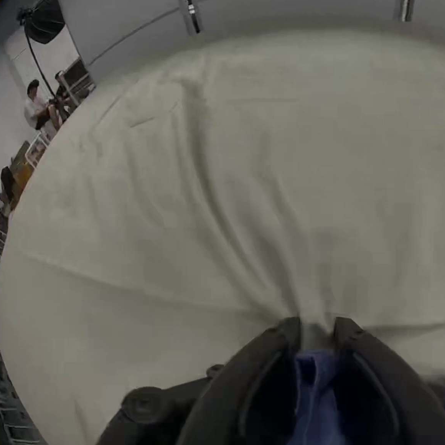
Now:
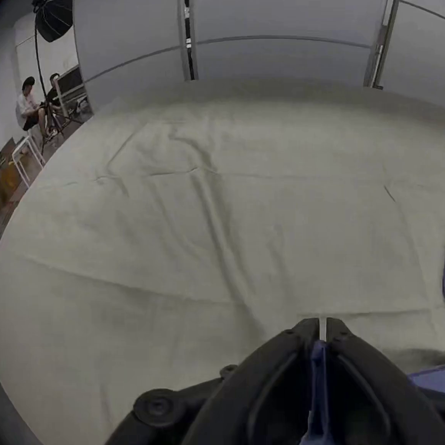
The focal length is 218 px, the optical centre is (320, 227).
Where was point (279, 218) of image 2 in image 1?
[296, 154]
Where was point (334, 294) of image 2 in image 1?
[400, 288]
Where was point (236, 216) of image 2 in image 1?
[228, 156]
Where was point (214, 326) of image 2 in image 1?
[187, 345]
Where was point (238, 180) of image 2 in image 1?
[235, 109]
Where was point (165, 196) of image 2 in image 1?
[141, 147]
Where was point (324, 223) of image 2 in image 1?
[373, 159]
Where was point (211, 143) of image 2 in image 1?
[206, 77]
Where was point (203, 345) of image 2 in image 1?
[174, 374]
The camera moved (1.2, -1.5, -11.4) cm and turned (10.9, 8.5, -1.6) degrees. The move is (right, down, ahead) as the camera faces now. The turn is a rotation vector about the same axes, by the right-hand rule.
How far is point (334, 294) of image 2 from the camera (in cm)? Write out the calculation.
Same point in image 1: (400, 288)
Lens distortion: too large to triangulate
Estimated depth: about 22.6 cm
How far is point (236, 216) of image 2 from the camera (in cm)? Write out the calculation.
Same point in image 1: (228, 156)
Lens distortion: too large to triangulate
Estimated depth: about 26.8 cm
